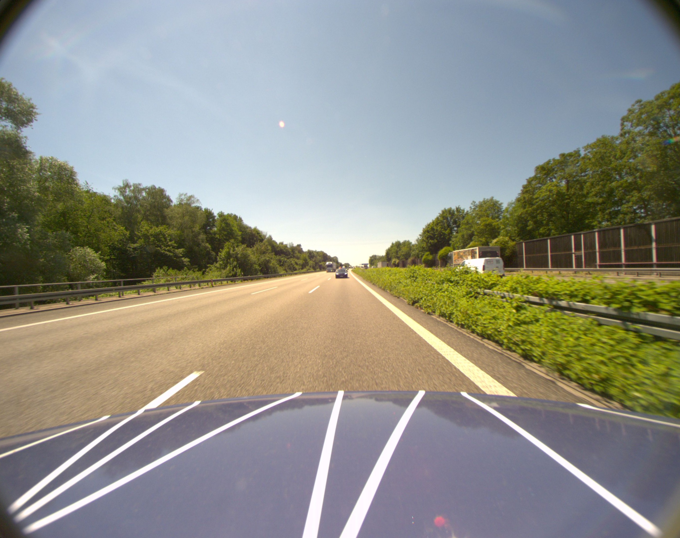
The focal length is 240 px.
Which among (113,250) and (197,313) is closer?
(197,313)

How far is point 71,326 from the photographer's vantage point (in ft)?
25.5

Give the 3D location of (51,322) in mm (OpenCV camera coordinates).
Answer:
(-10355, 1795, 8527)

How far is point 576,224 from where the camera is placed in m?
27.7

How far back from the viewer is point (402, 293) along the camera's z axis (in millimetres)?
11244

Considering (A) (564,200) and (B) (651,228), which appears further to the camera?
(A) (564,200)

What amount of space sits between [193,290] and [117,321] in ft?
41.9

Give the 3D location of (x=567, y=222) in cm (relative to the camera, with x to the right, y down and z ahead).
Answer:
(2618, -572, 2763)

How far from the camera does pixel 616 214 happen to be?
23.6 m

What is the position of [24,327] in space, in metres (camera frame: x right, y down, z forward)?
(-10.35, 1.82, 7.80)

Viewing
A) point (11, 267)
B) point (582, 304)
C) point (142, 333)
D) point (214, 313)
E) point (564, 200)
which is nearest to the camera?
point (582, 304)

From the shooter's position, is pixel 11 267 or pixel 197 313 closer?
pixel 197 313

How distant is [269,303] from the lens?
1176 cm

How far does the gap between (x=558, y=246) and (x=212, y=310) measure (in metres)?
35.0

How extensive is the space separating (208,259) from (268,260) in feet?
56.2

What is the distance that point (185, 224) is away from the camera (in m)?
52.3

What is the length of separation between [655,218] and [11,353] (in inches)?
1532

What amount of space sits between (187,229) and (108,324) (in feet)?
182

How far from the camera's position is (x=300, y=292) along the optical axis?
54.1 feet

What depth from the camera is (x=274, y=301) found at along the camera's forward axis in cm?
1231

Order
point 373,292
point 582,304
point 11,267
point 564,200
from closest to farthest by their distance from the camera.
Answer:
point 582,304 → point 373,292 → point 11,267 → point 564,200

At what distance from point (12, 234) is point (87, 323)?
1793 centimetres

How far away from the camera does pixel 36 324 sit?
814 centimetres
